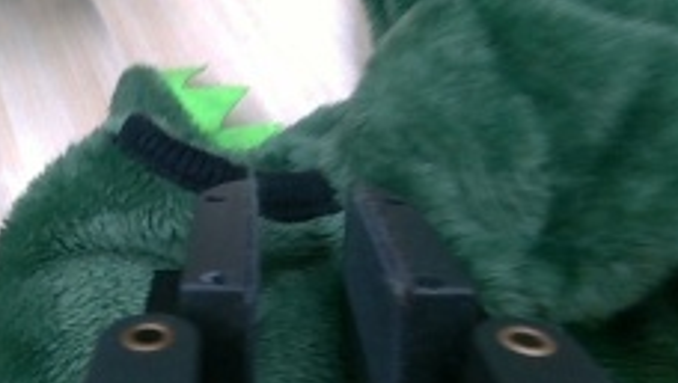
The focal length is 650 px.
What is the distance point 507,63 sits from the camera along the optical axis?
0.135 metres

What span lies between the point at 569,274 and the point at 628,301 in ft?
0.039

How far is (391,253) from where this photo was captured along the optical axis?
0.082 metres

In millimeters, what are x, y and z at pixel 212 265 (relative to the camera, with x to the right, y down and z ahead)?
(-15, 9, 75)

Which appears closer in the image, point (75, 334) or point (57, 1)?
point (75, 334)

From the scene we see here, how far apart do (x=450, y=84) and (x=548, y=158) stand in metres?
0.023

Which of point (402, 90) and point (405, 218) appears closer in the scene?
point (405, 218)

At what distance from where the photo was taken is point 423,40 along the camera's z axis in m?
0.130

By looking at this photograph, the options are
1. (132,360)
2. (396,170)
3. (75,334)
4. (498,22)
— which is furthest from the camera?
(498,22)

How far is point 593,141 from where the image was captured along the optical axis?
0.410 feet

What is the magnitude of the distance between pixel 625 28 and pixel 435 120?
3.9cm

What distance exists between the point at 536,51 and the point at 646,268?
45mm

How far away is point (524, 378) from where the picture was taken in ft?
0.209

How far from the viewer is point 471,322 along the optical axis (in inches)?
2.92

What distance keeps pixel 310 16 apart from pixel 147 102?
68mm

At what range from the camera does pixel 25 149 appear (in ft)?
0.595

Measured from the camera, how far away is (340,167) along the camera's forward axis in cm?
11.5

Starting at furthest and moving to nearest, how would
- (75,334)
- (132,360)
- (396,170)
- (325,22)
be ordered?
(325,22), (396,170), (75,334), (132,360)

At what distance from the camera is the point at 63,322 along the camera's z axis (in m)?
0.089

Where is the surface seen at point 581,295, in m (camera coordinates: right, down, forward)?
(0.042, 0.019, 0.123)

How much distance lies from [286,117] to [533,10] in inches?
2.81

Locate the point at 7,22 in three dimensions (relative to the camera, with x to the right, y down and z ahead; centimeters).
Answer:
(-11.3, -5.8, 20.6)

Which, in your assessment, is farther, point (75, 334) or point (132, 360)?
point (75, 334)
